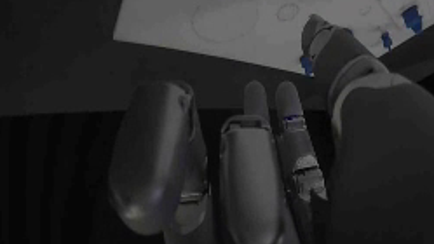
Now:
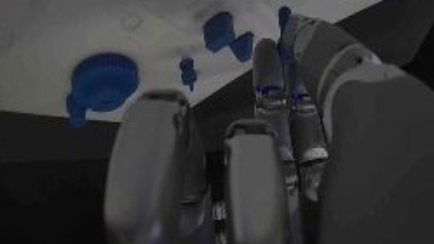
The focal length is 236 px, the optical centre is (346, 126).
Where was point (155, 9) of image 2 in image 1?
[383, 2]
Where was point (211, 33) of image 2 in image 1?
[409, 17]
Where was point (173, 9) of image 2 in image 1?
[390, 3]
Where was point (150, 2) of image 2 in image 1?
out of view
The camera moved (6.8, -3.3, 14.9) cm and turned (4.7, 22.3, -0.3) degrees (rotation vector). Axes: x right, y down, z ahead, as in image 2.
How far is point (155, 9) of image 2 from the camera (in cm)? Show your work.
In image 1: (383, 2)
Lens distortion: too large to triangulate
Estimated depth ≈ 12.1 cm
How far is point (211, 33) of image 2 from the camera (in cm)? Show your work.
In image 1: (409, 17)
Lens distortion: too large to triangulate
Estimated depth ≈ 15.9 cm
